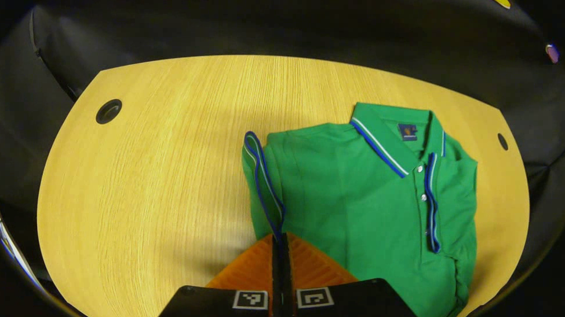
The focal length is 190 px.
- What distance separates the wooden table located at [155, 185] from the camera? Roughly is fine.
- 17 cm.
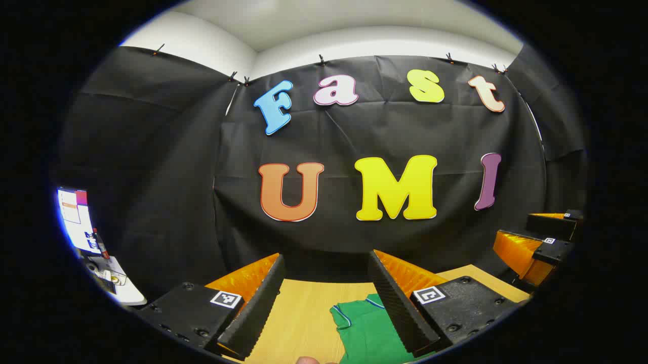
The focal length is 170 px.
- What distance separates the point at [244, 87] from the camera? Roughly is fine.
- 67 cm.
